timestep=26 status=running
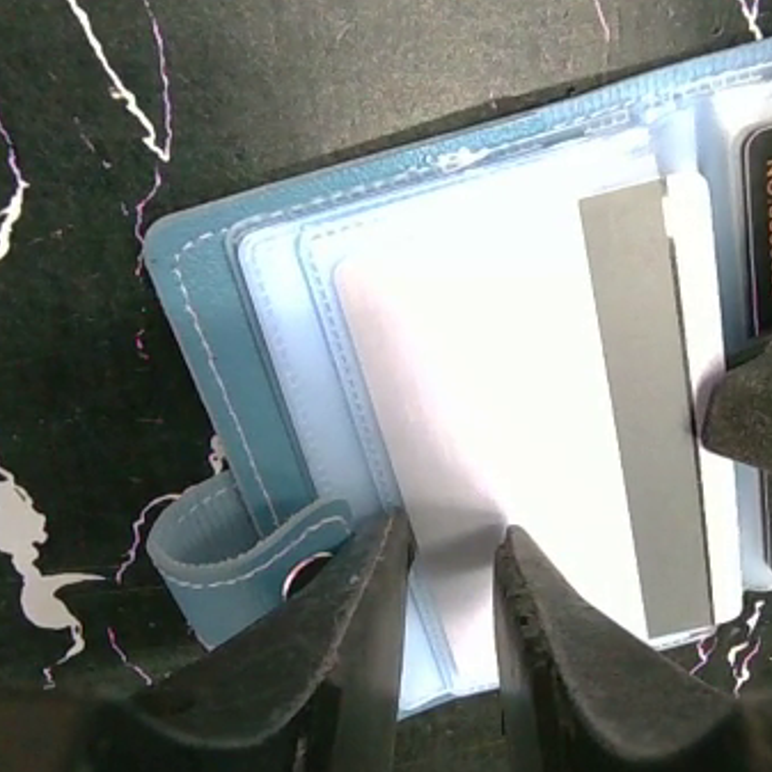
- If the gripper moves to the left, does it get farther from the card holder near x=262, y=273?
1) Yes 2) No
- 2)
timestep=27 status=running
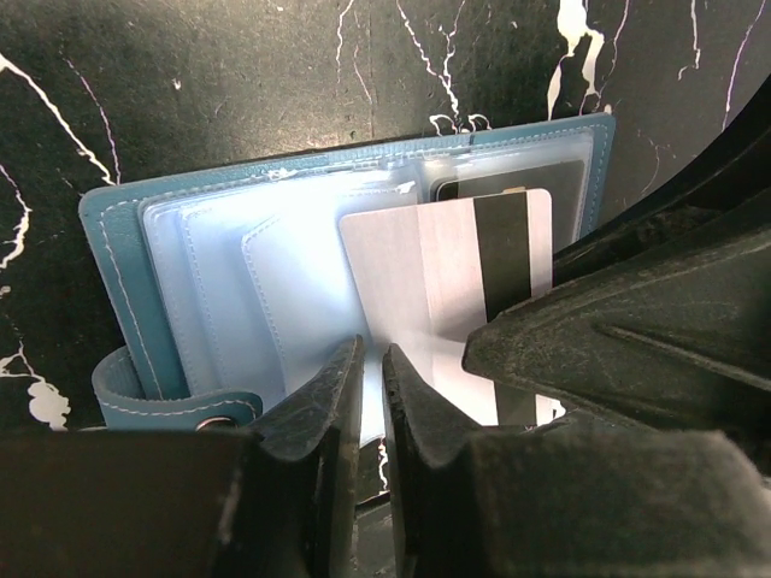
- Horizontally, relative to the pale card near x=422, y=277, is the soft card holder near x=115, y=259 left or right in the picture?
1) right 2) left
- 2)
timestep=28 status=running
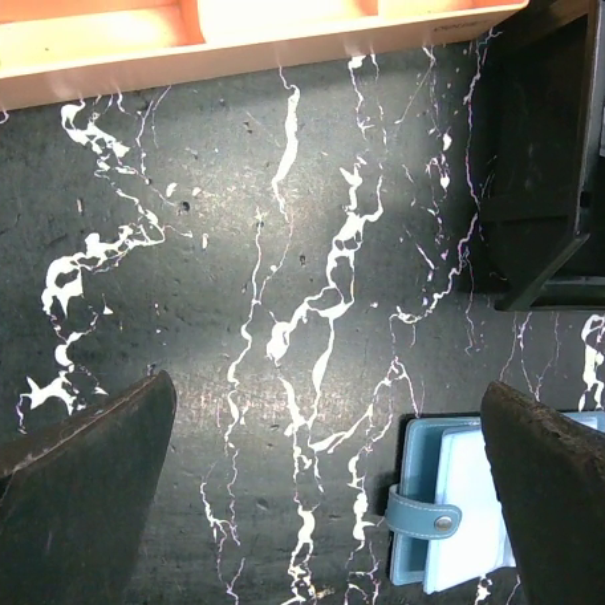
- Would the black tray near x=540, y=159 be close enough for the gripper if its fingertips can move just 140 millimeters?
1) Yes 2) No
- 2)
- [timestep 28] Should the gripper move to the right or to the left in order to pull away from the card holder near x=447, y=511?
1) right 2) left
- 2)
